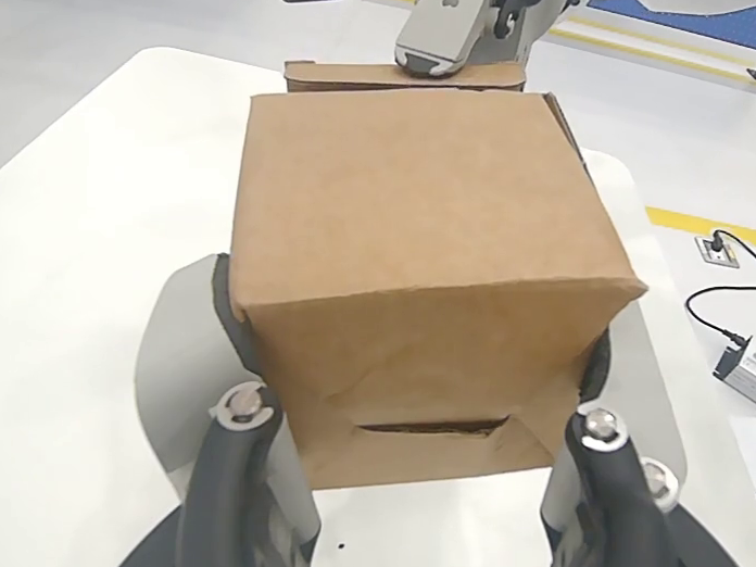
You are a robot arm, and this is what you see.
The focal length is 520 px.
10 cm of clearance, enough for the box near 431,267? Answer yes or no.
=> Yes
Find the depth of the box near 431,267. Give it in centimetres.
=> 9.5 cm
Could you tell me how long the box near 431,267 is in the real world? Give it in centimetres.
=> 10.3 cm
